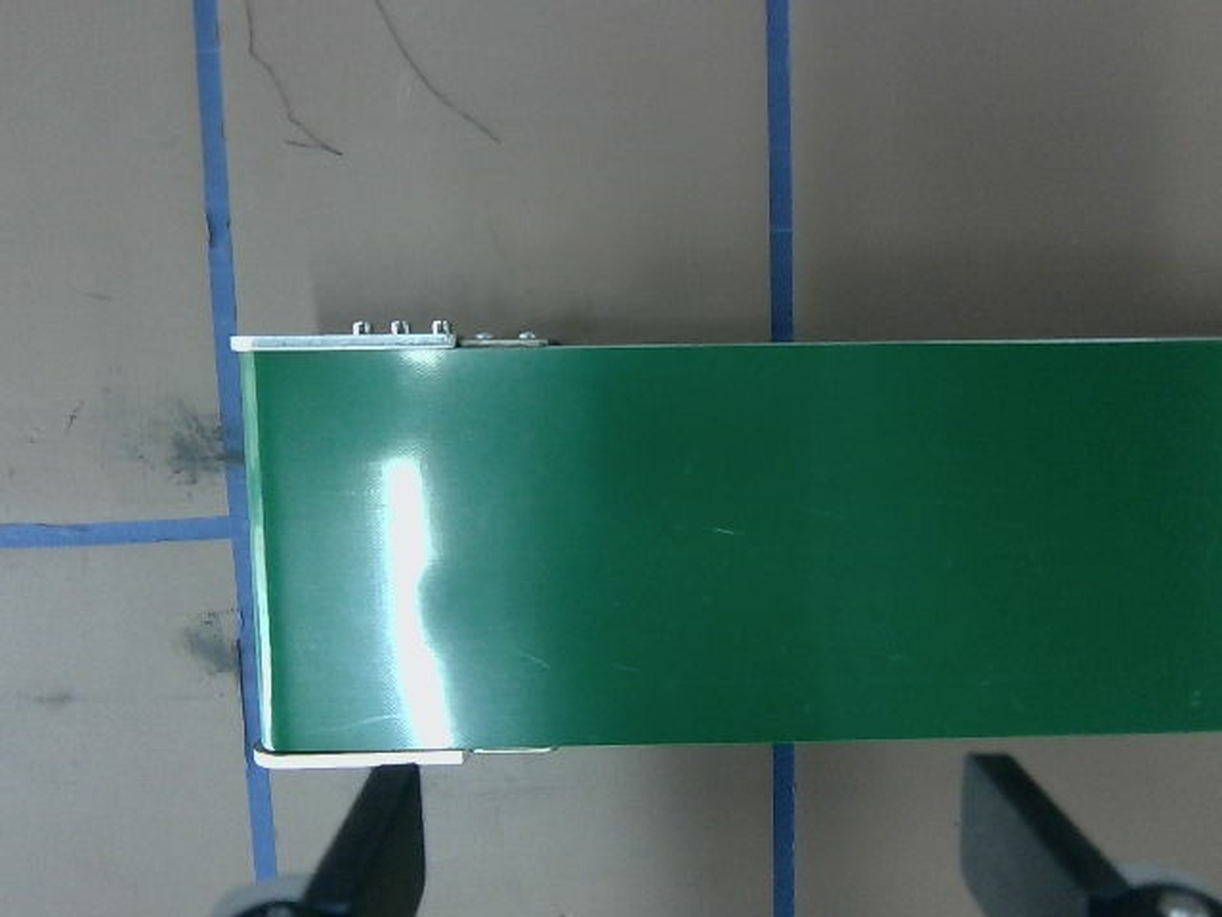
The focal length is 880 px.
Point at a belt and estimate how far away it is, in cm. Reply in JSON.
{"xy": [764, 554], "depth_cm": 33.2}
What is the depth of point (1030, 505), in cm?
33.3
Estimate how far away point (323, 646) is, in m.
0.330
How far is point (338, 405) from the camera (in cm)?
32.1
